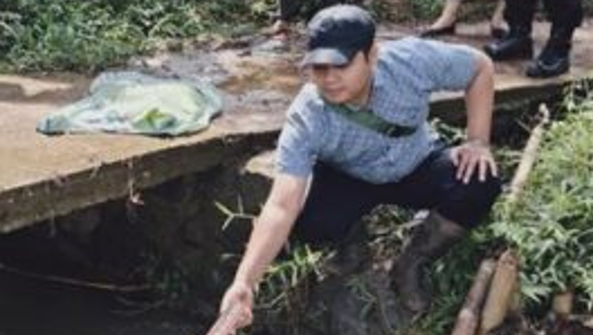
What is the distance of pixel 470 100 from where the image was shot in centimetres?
392

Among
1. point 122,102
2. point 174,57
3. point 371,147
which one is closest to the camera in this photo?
point 371,147

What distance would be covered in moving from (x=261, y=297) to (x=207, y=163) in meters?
0.62

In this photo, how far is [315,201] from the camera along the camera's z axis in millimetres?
3953

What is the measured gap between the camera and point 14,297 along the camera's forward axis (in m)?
4.91

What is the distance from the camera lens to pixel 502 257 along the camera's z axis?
3978mm

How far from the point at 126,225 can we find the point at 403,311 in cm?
161

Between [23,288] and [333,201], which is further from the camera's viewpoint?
[23,288]

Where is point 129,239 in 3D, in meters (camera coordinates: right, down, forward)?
(-0.84, 0.36, 5.03)

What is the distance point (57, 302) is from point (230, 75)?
155 centimetres

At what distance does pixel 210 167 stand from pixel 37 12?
2466 millimetres

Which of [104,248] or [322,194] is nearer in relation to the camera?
[322,194]

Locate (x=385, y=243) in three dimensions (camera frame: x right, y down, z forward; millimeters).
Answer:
(359, 314, 4235)

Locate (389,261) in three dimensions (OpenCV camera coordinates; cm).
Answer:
(37, 38, 416)

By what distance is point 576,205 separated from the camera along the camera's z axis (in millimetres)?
4153

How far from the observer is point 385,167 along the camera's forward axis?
152 inches

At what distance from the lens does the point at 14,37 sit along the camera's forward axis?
5954 mm

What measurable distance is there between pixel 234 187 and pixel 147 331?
796 mm

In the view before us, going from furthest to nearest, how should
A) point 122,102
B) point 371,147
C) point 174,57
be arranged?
point 174,57 → point 122,102 → point 371,147

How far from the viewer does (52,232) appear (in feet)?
17.2

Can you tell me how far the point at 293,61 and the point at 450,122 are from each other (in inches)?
47.4

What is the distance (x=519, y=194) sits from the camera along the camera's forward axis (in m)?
4.31

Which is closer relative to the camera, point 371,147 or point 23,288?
point 371,147
